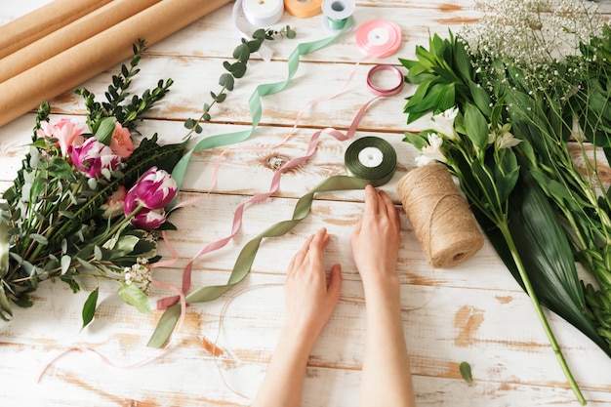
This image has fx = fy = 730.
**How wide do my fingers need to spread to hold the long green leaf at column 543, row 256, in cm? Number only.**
9.3

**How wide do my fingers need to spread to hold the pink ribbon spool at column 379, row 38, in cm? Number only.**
8.1

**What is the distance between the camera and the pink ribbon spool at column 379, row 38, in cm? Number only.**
129.8

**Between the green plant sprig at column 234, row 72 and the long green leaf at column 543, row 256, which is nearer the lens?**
long green leaf

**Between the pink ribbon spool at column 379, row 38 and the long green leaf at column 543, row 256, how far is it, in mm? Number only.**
478

